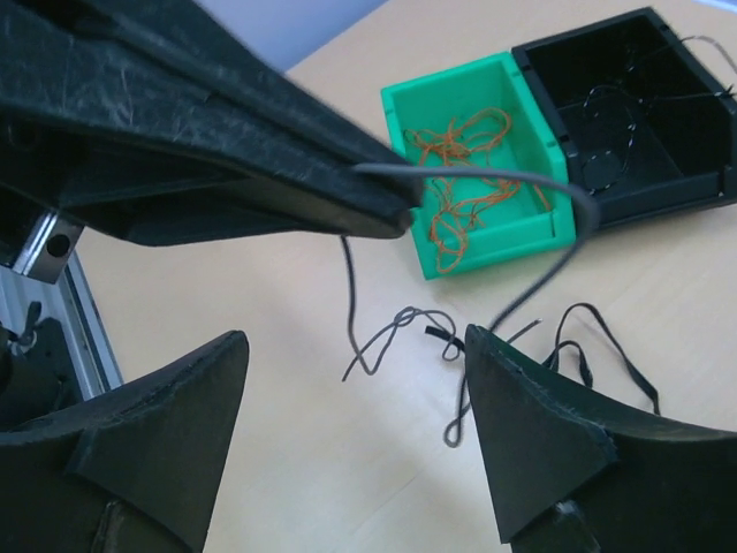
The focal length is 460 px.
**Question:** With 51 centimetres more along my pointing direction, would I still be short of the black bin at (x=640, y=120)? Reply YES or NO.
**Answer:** NO

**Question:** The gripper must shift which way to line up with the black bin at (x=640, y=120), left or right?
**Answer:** right

